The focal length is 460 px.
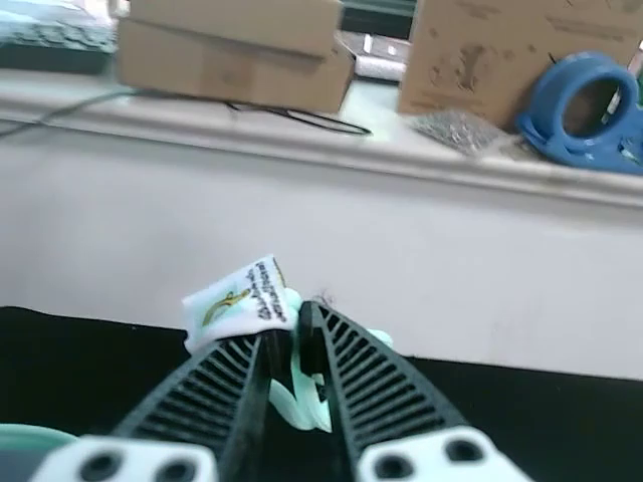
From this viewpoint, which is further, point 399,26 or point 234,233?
point 399,26

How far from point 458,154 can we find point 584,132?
0.12 meters

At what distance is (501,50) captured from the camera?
0.35 metres

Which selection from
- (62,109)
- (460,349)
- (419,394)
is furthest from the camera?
(460,349)

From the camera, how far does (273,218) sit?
0.38m

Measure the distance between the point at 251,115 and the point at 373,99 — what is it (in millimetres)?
128

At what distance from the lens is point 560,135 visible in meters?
0.34

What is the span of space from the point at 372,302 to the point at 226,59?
0.25 metres

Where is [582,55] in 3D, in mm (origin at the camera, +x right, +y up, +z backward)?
(199, 135, -344)

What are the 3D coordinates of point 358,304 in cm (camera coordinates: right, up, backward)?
(3.9, -6.8, -44.1)

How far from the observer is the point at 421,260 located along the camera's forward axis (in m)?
0.41

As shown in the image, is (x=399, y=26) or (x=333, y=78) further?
(x=399, y=26)

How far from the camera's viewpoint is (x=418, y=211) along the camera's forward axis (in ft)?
1.24

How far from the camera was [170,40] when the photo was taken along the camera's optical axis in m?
0.30

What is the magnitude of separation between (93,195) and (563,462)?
0.49 meters

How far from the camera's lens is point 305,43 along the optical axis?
0.31 m

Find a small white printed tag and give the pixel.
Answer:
(236, 295)

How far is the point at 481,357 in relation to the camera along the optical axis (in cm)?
48.8
